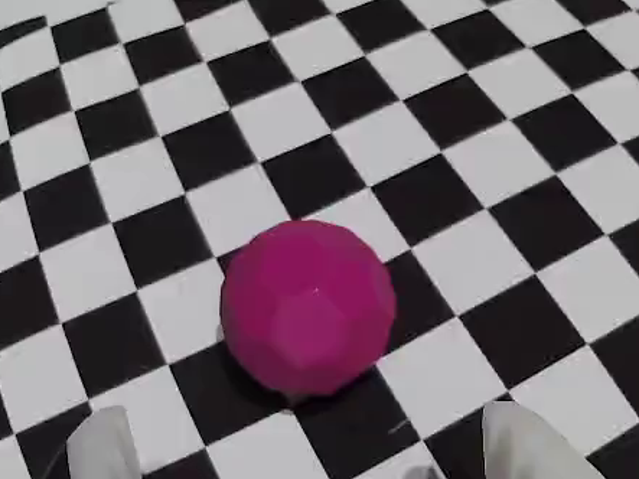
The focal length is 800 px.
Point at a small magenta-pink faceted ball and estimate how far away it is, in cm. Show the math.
Location: (309, 302)
Endpoints: (245, 368), (367, 245)
Span in pixels = √((367 - 245)² + (368 - 245)²) = 173 px
Real span ≈ 3.2 cm
Depth = focal length × real span / span in pixels = 800 × 3.2 / 173 = 14.8 cm
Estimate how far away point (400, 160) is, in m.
0.19
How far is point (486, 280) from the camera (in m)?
0.17
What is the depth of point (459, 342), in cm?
16.5
